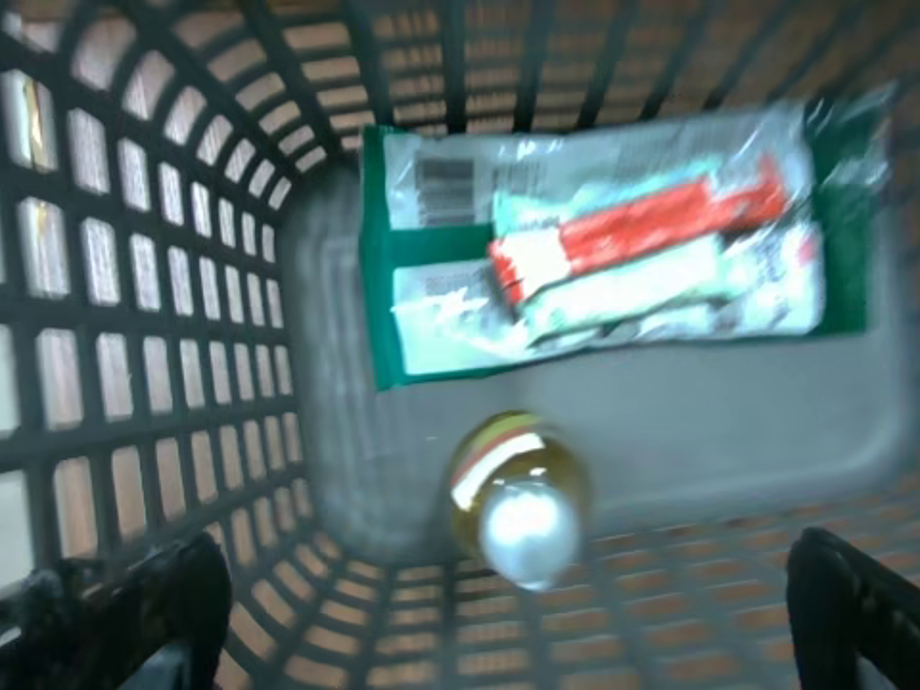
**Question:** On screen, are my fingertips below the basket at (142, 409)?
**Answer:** Yes

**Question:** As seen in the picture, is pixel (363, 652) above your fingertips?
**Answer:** No

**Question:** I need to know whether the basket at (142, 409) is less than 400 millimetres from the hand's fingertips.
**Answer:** Yes

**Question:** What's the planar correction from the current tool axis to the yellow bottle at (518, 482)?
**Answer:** Right by 2 millimetres, down by 53 millimetres

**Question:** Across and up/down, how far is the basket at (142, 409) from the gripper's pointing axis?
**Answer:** Left by 121 millimetres, down by 35 millimetres

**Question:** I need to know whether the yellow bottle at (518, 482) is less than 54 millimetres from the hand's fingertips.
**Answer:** No

